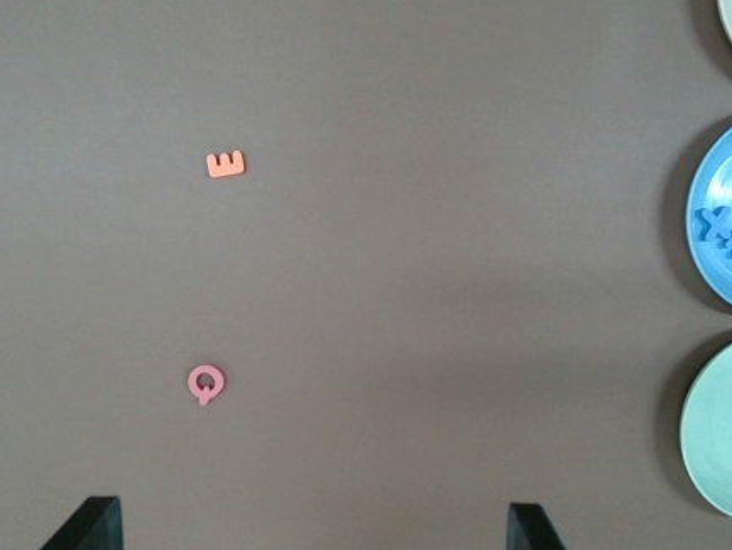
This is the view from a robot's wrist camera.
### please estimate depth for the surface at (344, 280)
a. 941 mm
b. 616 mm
b

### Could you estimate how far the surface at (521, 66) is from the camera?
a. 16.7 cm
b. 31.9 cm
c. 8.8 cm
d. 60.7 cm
d

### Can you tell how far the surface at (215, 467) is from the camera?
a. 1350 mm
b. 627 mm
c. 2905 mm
b

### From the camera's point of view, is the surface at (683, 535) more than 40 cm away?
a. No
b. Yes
b

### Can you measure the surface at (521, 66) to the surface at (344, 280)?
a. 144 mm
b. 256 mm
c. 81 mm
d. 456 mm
b

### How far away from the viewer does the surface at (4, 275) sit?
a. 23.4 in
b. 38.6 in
a

